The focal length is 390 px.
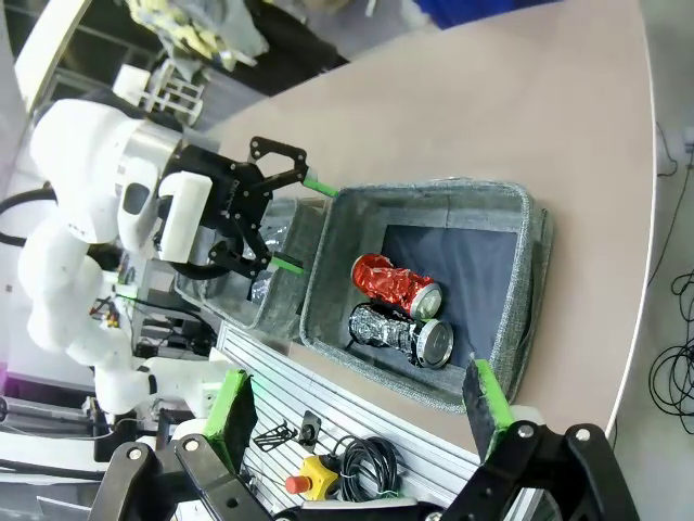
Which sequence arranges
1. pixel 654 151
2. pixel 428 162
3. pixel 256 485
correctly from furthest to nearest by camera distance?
1. pixel 256 485
2. pixel 428 162
3. pixel 654 151

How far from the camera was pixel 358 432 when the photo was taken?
0.703m

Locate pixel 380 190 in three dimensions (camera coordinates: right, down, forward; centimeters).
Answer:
(4.0, -9.8, 48.5)

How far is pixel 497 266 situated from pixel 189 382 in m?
0.929

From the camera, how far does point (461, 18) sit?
61.3 centimetres

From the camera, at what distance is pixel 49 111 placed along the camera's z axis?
308 millimetres

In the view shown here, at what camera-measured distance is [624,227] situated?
0.324 meters

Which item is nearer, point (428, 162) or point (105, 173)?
point (105, 173)

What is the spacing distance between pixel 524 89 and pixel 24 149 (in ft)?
18.205

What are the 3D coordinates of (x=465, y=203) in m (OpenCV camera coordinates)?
(0.138, -0.076, 0.441)

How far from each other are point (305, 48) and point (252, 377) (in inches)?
47.13

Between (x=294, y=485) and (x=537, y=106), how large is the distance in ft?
2.414

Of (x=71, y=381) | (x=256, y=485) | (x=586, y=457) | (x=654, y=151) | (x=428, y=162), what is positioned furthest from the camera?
(x=71, y=381)

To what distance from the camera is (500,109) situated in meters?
0.462

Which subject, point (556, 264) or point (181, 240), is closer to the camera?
point (181, 240)

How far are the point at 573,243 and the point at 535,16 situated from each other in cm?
34.3

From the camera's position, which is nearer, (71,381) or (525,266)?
(525,266)

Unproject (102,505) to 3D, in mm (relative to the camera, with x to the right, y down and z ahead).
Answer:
(-56, 54, 65)

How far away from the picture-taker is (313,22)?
9.742 ft

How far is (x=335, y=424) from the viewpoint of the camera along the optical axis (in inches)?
29.54

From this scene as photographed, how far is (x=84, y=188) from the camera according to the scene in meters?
0.341

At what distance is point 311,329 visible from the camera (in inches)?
21.09

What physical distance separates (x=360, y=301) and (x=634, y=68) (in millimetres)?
481
